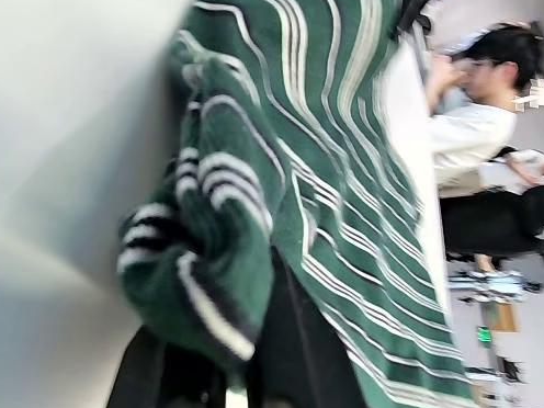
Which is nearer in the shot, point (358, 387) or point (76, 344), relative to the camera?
point (358, 387)

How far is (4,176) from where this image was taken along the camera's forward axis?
8.2 centimetres

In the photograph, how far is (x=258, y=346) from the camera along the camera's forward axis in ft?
0.197

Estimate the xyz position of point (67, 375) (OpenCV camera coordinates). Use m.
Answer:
(-0.056, 0.047, 0.086)

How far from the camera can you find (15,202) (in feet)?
0.272

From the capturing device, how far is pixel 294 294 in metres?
0.066

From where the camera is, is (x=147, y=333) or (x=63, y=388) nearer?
(x=147, y=333)

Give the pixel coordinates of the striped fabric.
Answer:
(227, 251)

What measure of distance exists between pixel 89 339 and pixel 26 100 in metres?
0.070

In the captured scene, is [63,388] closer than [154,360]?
No

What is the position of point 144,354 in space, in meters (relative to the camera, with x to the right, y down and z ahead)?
(-0.023, 0.027, 0.059)

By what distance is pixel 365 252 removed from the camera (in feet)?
0.656

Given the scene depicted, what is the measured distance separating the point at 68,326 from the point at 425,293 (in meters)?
0.265

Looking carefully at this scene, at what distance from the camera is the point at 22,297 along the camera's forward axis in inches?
3.18

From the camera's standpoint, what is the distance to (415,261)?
0.286 metres

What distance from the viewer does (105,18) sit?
107mm

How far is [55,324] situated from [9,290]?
0.049 ft

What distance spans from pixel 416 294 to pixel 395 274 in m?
0.039
